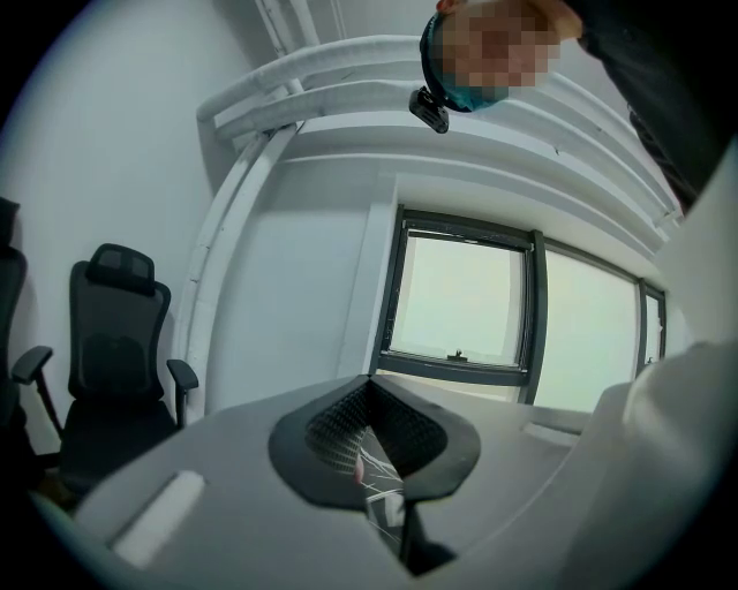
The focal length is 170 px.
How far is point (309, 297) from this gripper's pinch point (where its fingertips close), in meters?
0.654

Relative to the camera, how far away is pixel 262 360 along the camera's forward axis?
2.276ft

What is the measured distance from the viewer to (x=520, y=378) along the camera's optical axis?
73.1 cm

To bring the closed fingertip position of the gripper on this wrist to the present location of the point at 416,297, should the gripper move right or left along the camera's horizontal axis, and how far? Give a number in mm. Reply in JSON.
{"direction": "right", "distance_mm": 272}

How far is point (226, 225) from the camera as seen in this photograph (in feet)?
1.925

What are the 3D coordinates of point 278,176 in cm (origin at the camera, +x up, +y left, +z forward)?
(72.2, 56.5, 90.8)

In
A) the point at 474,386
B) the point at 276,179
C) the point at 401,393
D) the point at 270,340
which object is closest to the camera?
the point at 401,393

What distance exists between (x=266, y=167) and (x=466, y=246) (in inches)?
46.45

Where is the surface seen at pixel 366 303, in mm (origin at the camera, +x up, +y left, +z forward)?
(-46, 8, 645)

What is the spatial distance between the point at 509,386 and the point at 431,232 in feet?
3.380

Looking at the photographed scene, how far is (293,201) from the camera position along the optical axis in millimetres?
839

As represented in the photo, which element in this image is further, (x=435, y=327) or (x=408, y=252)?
(x=408, y=252)

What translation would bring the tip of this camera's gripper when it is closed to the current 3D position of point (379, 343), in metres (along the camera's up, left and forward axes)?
(-0.221, -0.053, 0.767)

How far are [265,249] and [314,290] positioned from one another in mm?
376

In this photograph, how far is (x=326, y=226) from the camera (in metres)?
0.768

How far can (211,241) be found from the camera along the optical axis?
0.611 metres

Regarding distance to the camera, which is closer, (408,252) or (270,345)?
(270,345)

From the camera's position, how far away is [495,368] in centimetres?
78.5

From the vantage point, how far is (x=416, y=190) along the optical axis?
2.786ft

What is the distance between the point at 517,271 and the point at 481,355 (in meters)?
0.578

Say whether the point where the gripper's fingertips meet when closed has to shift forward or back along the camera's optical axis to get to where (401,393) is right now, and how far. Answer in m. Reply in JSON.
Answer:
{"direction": "back", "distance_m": 0.024}

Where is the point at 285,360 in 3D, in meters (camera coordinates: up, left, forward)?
(-0.297, 0.355, 0.677)

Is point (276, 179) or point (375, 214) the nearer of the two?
point (375, 214)

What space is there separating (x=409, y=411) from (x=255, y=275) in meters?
0.931

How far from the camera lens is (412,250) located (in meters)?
1.024

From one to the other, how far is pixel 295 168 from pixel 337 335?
1015 millimetres

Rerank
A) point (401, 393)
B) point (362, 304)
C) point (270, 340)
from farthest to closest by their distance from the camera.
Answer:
point (270, 340) > point (362, 304) > point (401, 393)
